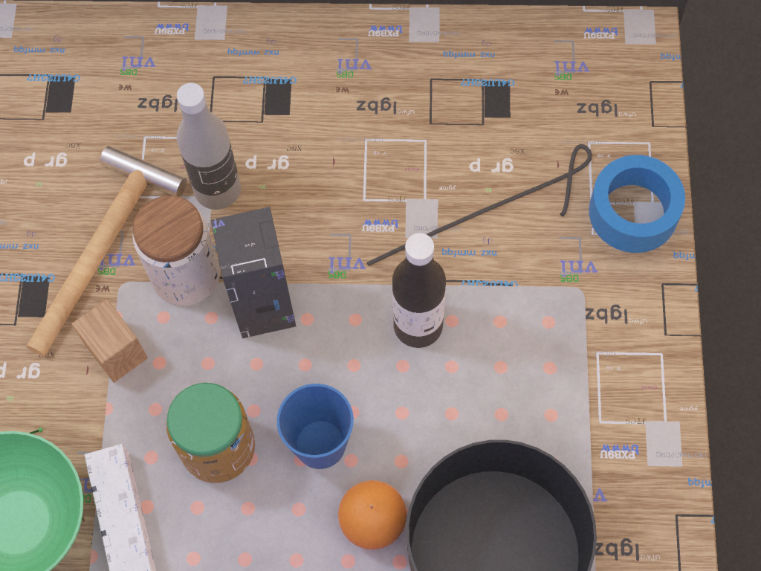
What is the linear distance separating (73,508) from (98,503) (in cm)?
3.6

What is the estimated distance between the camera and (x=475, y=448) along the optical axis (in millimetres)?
1467

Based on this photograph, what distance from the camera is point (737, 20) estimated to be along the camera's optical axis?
8.327 feet

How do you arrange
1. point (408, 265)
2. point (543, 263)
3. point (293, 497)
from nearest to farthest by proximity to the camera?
point (408, 265) → point (293, 497) → point (543, 263)

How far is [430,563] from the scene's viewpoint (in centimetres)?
151.8

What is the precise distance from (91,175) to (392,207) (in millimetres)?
386

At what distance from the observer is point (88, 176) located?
1.72 m

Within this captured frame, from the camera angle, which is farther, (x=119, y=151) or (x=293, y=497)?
(x=119, y=151)

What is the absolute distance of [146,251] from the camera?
4.987 ft

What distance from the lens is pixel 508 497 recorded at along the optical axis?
154.5cm

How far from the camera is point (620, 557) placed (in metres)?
1.52

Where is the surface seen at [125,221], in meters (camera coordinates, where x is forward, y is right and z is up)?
(1.695, -0.319, 0.080)

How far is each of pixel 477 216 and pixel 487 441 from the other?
1.129 feet

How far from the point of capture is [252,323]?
1.59 metres

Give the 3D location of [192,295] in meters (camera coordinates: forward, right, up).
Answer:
(1.618, -0.225, -0.012)

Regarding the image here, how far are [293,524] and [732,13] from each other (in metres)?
1.48

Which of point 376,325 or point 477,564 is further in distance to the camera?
point 376,325

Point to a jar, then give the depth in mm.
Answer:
(176, 250), 1519 mm

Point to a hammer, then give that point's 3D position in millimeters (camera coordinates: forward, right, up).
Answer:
(103,237), at (1660, -340, 59)
